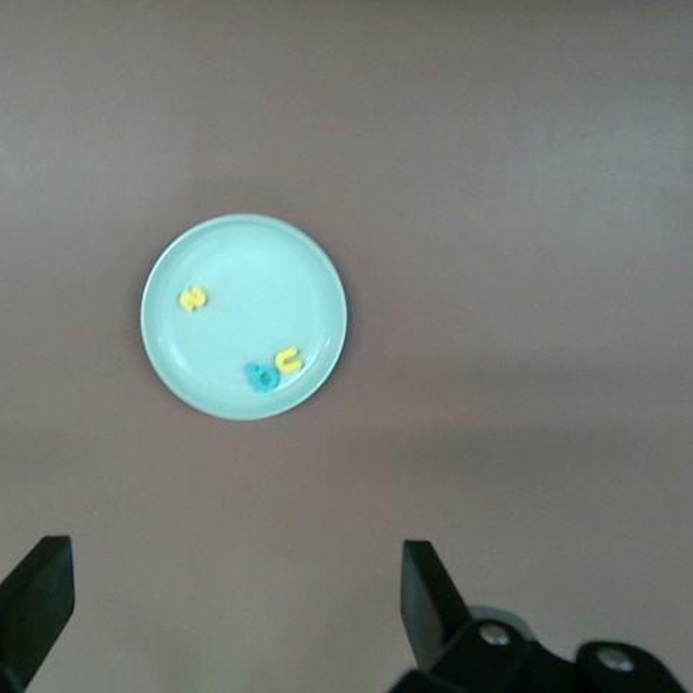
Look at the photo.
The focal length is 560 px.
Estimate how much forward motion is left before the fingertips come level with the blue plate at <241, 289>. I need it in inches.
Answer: I'd say 15.8 in.
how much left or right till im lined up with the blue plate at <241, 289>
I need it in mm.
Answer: Maybe 23 mm to the left.
